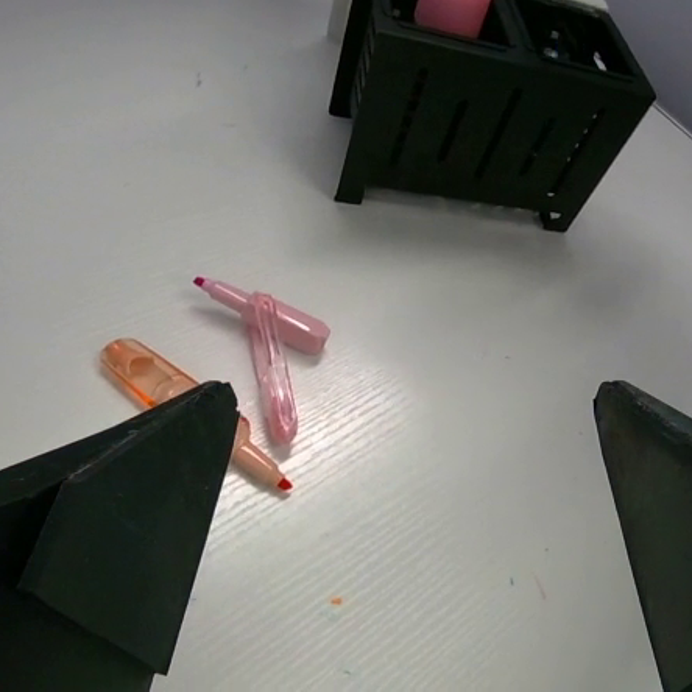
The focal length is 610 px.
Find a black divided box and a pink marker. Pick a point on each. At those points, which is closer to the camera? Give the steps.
Black divided box: pixel (518, 116), depth ≈ 39.0 cm
Pink marker: pixel (262, 309), depth ≈ 33.1 cm
Comparison: 33.1 < 39.0
Answer: pink marker
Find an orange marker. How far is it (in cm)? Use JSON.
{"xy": [137, 368], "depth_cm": 30.2}
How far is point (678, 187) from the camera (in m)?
0.594
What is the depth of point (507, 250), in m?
0.459
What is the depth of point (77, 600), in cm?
8.7
